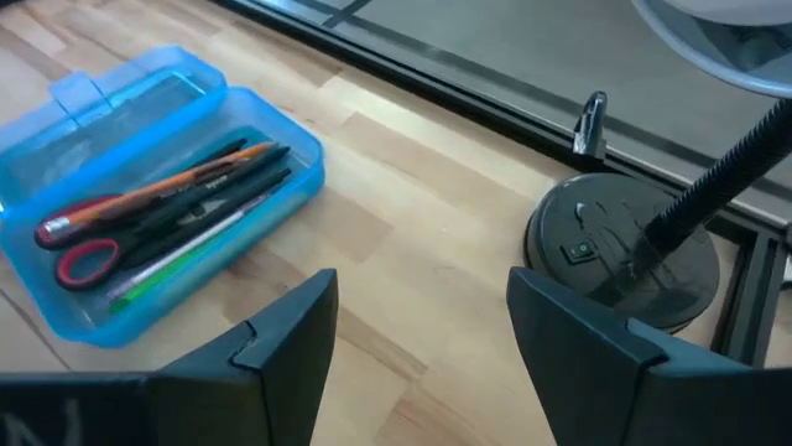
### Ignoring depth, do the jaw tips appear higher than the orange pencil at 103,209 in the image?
no

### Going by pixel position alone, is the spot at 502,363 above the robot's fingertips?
no

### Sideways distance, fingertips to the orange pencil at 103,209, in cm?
22.6 to the left

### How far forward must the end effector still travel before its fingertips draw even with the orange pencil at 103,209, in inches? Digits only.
7.2

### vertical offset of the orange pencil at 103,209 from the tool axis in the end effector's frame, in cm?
4.0 down

